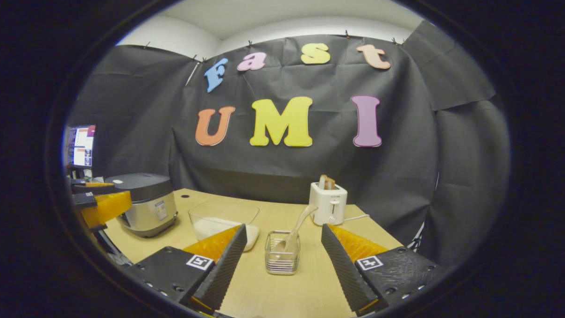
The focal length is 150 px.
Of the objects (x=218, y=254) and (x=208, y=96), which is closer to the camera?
(x=218, y=254)

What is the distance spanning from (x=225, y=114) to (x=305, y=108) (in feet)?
1.77

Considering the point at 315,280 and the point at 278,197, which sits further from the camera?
the point at 278,197

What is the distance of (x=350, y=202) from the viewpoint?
737 mm

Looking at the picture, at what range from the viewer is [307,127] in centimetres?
77.8

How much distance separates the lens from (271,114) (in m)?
0.85

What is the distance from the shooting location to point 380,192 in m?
0.66

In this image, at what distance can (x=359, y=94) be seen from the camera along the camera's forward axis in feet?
2.24

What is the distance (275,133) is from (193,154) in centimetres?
61.6

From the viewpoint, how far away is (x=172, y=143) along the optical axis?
100.4 cm

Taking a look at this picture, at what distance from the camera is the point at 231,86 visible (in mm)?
980

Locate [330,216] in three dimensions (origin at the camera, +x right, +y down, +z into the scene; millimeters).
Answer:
(185, 244, 531)

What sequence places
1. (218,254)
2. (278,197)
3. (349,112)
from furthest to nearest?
(278,197) → (349,112) → (218,254)

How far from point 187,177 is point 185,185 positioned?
3.36 inches

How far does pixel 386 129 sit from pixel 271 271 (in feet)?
2.68

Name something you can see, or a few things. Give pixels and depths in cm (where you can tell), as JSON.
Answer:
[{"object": "white toaster", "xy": [328, 204], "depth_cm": 53.6}, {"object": "wire chopstick holder", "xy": [281, 256]}, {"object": "grey-sided rice cooker", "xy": [142, 203]}, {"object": "wooden spoon", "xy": [295, 227]}]

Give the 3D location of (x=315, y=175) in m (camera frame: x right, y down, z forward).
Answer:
(0.171, 0.090, 0.768)

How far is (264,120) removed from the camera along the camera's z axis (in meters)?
0.86
